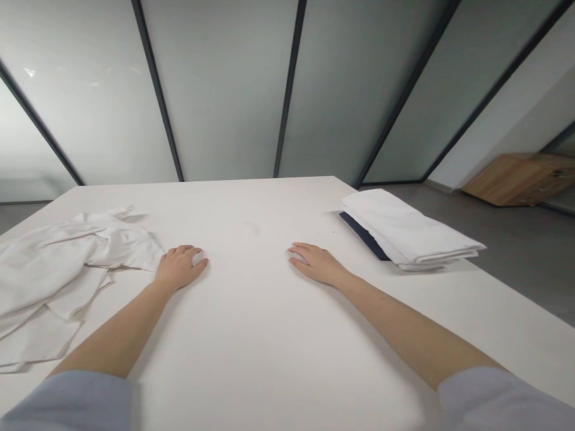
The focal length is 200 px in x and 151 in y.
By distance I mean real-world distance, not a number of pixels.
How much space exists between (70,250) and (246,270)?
0.40 meters

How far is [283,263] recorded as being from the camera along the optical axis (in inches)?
18.90

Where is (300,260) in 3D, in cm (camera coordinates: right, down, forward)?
(2.4, 13.5, 47.5)

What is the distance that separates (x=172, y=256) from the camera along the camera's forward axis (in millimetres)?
396

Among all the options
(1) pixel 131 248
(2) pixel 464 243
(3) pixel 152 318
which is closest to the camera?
(3) pixel 152 318

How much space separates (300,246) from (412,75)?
2197mm

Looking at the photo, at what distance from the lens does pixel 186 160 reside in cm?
176.0

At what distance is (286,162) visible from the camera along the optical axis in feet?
6.88

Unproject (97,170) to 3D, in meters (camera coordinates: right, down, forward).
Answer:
(-1.678, -0.549, 1.437)

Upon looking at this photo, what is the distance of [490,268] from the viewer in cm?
340.3

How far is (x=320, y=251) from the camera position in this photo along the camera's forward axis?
491 mm

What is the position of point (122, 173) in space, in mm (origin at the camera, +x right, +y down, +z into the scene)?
(-1518, -526, 1548)

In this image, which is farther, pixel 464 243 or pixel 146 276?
pixel 464 243

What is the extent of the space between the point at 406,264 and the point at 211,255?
17.15 inches

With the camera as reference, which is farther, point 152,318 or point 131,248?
point 131,248

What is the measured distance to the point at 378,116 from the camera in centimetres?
199.4

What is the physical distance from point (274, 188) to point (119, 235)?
1.971 ft

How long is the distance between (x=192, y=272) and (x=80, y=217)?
1.460ft

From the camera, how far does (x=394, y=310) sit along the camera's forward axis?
0.36m

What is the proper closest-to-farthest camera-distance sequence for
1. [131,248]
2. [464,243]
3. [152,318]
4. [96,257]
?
[152,318] < [96,257] < [131,248] < [464,243]

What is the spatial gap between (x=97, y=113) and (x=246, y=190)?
160.0cm

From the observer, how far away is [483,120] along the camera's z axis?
2.54 meters
